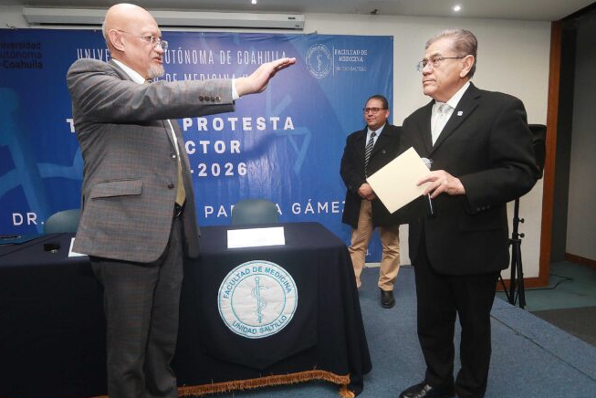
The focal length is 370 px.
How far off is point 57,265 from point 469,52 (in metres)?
1.88

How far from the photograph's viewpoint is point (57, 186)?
11.2 ft

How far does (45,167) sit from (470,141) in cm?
359

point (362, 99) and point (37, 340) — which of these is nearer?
point (37, 340)

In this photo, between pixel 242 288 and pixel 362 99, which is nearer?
pixel 242 288

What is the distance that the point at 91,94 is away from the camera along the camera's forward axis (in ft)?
3.79

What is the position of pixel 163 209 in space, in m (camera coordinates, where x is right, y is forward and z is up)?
(-0.47, 1.29, -0.04)

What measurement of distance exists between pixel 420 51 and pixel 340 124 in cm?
108

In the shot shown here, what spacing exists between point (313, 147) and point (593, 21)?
3.68 metres

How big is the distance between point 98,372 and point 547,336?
2.64 m

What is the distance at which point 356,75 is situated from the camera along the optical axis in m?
3.59

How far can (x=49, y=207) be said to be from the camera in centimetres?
343

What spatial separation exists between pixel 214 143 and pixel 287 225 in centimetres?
168

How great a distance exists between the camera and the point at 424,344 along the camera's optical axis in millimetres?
1676

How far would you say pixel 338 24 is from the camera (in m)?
3.58

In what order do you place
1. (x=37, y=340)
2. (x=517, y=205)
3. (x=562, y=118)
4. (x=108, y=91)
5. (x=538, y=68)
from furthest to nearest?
(x=562, y=118) > (x=538, y=68) > (x=517, y=205) > (x=37, y=340) > (x=108, y=91)

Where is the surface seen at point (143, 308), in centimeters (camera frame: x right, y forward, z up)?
(-56, 132, -39)

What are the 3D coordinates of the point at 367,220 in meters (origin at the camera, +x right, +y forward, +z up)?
(0.59, 3.09, -0.18)

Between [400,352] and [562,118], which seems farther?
[562,118]

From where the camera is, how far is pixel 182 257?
59.9 inches

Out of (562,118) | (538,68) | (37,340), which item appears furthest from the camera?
(562,118)

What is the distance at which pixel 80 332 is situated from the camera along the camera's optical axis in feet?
5.25

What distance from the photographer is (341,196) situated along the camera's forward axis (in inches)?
146
